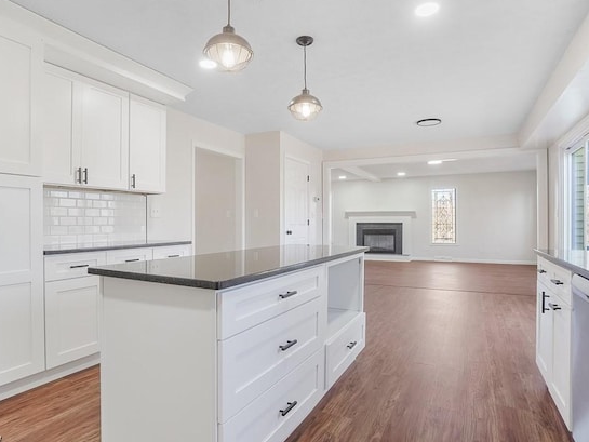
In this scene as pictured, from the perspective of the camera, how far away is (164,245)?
330 centimetres

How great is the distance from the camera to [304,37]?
2.55 metres

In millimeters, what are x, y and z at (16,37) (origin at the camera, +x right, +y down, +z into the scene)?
(-1749, -1157, 2219)

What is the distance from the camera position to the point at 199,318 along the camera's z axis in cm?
128

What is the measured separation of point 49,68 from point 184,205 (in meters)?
2.00

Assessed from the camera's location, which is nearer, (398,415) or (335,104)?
(398,415)

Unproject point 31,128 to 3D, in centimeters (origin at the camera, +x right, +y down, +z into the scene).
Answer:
(-170, -60, 229)

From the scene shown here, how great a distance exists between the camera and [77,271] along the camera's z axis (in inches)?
99.9

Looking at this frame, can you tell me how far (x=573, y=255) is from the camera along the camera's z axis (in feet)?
7.30

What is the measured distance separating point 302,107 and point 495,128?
3.70 m

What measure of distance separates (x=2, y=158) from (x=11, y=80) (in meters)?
0.50

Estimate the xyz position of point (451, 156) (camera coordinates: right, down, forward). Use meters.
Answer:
(2.43, -1.01, 5.59)

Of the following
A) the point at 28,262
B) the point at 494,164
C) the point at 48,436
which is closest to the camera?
the point at 48,436

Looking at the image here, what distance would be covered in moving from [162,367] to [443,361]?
232 cm

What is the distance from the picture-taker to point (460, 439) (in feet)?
6.03

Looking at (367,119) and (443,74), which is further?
(367,119)

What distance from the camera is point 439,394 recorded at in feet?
7.57

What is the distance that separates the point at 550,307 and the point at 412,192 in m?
8.42

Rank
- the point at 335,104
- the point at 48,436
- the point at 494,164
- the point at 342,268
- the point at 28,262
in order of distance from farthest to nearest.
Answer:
the point at 494,164 > the point at 335,104 > the point at 342,268 > the point at 28,262 > the point at 48,436

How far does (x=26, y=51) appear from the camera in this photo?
2.27 metres

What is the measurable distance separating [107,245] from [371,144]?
14.6ft

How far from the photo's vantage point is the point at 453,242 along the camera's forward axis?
9908 millimetres

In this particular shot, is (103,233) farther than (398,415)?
Yes
